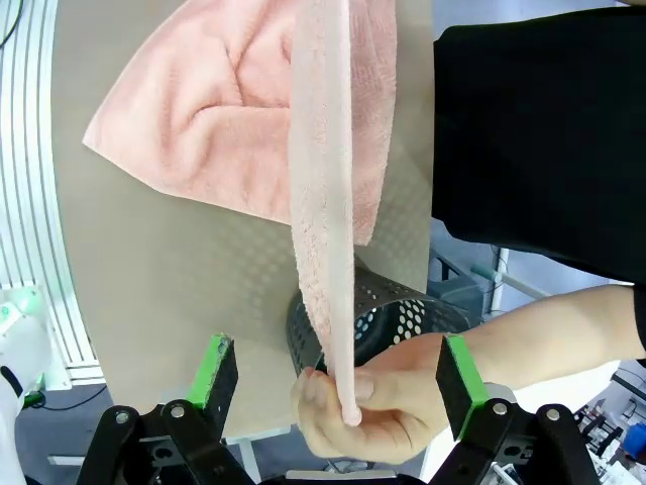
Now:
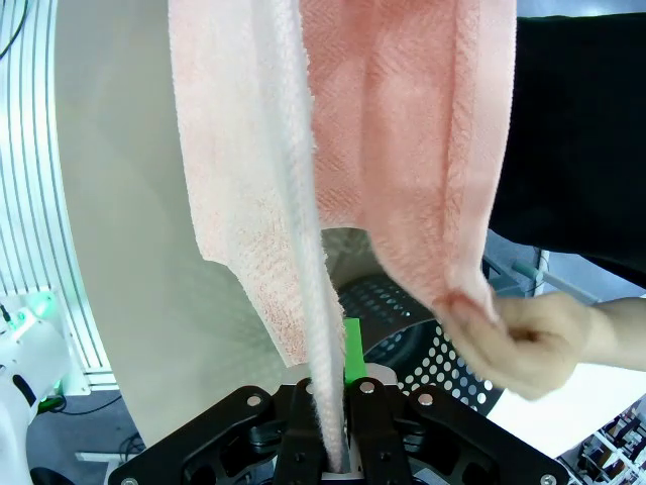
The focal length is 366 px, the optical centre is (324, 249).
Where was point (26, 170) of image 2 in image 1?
[15, 168]
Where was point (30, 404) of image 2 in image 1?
[18, 395]
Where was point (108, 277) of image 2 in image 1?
[98, 269]
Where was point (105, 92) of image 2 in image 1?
[101, 96]
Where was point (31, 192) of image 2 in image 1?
[19, 190]
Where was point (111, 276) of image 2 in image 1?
[101, 268]
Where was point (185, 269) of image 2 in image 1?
[170, 262]
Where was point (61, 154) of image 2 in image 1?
[56, 152]
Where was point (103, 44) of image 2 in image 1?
[100, 52]
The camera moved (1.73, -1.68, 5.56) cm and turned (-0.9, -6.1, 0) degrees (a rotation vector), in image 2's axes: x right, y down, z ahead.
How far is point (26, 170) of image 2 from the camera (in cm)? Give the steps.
In image 1: (15, 168)
Lens distortion: too large to triangulate
Estimated depth ~ 48.8 cm
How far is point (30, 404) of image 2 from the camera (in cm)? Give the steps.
In image 1: (18, 395)
Lens distortion: too large to triangulate
Estimated depth ~ 41.3 cm
